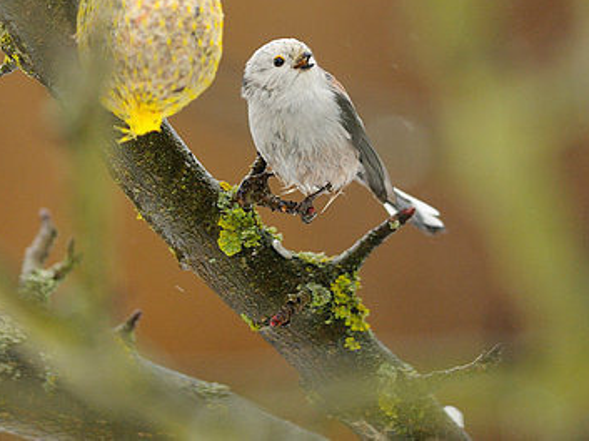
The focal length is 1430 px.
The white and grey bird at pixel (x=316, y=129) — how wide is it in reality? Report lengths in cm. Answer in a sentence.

The true width of the white and grey bird at pixel (x=316, y=129) is 4.9 centimeters.

